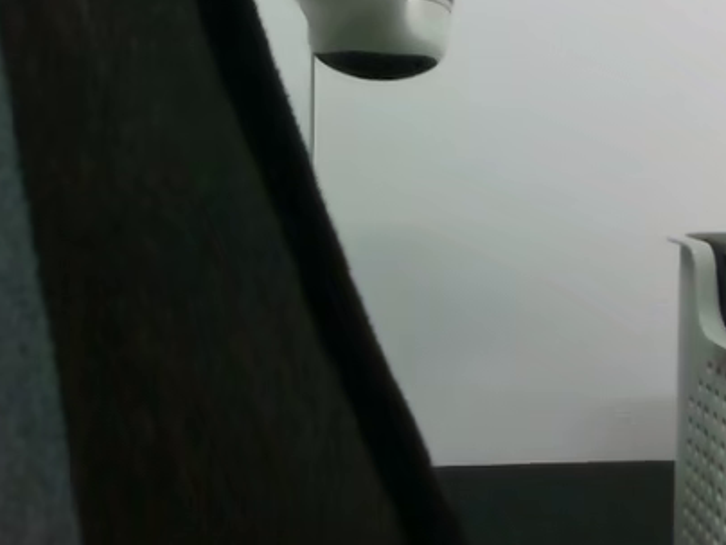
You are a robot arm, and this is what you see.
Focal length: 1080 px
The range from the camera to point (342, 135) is 77.3 cm.
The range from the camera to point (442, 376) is 79.4 cm.
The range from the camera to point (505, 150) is 78.7 cm.
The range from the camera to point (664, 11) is 78.9 cm.
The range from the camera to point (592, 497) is 70.7 cm.
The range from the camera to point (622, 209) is 80.1 cm.
